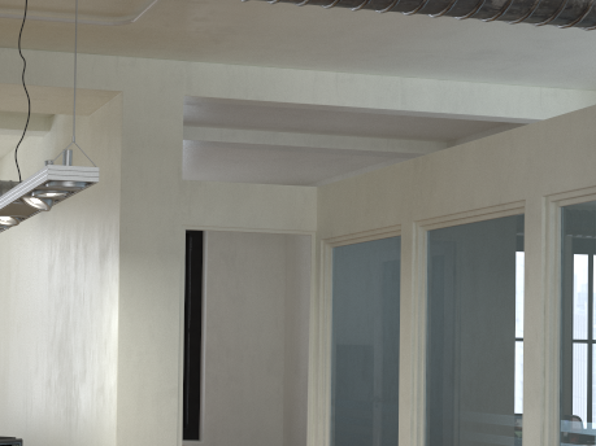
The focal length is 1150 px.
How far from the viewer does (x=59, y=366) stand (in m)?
11.4

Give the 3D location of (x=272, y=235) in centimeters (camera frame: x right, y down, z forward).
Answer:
(-40, 18, 1787)

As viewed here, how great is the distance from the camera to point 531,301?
304 inches

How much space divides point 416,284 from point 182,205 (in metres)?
2.13

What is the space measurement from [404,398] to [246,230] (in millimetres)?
2119

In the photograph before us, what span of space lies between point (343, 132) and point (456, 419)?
18.3 ft

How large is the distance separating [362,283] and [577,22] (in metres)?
4.59

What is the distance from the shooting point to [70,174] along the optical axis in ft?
21.1

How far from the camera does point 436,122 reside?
42.8 ft

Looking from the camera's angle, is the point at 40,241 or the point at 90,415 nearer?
the point at 90,415

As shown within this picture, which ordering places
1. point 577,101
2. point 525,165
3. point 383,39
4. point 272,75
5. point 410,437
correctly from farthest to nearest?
point 577,101 > point 272,75 > point 383,39 > point 410,437 > point 525,165

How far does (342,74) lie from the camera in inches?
421

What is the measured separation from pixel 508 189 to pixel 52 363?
544cm

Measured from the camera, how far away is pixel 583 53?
34.0ft

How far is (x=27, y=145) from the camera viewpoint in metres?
13.2

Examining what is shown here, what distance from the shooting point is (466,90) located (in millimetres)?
11192

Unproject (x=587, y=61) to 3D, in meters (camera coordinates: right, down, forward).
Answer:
(2.30, -1.31, 10.64)

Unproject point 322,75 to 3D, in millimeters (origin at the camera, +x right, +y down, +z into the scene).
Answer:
(179, -1282, 10609)

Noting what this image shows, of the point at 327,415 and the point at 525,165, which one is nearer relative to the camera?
the point at 525,165

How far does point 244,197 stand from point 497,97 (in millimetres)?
2610

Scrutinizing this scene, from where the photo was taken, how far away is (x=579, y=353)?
24.3ft

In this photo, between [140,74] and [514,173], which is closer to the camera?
[514,173]

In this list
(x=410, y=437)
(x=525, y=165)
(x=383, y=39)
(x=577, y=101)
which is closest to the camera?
(x=525, y=165)
